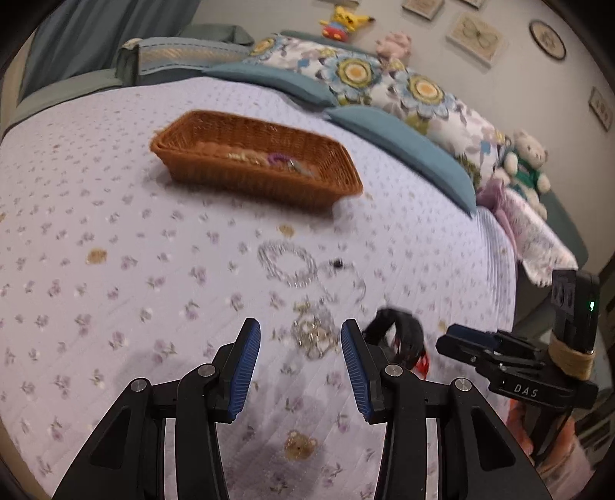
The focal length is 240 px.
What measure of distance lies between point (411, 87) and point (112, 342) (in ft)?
3.87

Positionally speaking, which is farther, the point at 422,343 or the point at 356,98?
the point at 356,98

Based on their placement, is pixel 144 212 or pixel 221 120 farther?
pixel 221 120

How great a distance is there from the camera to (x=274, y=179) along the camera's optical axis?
0.877 ft

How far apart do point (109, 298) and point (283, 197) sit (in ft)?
0.79

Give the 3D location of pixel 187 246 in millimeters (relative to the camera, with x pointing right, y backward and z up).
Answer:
(-111, -210, 16)

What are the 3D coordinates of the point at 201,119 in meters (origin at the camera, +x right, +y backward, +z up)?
(-0.179, -0.335, 0.254)

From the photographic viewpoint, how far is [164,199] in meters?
0.24

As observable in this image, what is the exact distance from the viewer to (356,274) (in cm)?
27.7

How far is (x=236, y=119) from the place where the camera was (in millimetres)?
353

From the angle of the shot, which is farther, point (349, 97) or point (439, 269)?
point (349, 97)

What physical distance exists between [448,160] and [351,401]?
2.842 feet

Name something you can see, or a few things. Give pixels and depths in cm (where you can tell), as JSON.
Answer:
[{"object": "dark stone", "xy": [338, 264], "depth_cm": 27.7}, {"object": "brown wicker basket", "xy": [215, 127], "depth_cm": 35.2}, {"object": "silver bead bracelet", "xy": [286, 263]}, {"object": "teddy bear", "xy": [526, 161]}, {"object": "black watch", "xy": [399, 330], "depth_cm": 15.9}, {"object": "lilac floral quilt", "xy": [115, 230], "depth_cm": 18.3}]

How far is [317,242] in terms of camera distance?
292mm

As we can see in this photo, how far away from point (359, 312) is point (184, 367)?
174mm

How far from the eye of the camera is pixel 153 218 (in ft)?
0.70

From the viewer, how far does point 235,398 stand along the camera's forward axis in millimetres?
70

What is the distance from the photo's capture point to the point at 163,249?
196 mm
